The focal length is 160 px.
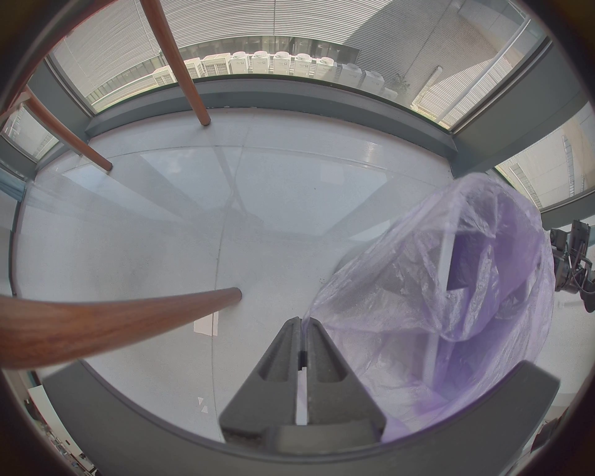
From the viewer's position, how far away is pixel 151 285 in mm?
248

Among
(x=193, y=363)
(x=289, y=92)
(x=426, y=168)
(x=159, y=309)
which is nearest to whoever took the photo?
(x=159, y=309)

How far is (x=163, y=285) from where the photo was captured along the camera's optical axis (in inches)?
9.93

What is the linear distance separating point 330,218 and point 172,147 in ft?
1.367

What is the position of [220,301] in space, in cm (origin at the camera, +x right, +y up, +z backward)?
(-9.7, -7.9, -18.4)

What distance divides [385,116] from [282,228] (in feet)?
1.281

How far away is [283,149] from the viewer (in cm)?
32.7

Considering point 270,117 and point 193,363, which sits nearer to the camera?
point 193,363

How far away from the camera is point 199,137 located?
0.312 meters

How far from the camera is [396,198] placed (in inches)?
13.24

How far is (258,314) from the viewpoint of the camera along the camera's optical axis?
0.871 feet

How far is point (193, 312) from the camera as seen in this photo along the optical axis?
0.128 meters

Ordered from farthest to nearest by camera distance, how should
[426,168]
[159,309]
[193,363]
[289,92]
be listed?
[426,168], [289,92], [193,363], [159,309]

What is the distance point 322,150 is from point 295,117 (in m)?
0.122

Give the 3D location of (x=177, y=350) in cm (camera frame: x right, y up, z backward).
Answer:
(-24.1, -22.3, -23.5)

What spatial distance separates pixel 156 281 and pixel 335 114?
1.849 feet

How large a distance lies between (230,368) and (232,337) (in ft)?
0.230

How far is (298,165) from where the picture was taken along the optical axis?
32.3cm

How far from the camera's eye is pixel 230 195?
0.973ft

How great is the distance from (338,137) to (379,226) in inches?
9.28

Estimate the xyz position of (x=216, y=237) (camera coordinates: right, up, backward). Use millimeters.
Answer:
(-151, 2, -280)

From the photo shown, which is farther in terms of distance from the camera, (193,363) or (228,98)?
(228,98)

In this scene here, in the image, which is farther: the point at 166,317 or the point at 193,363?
the point at 193,363
